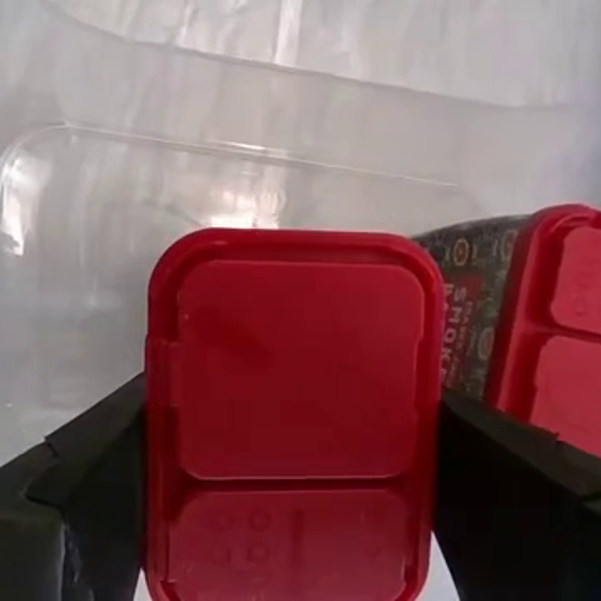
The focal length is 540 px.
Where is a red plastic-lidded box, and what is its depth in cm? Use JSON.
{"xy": [294, 314], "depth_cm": 8.2}
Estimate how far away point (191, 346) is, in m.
0.081
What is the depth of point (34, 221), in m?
0.182
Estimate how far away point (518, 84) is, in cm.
20.8
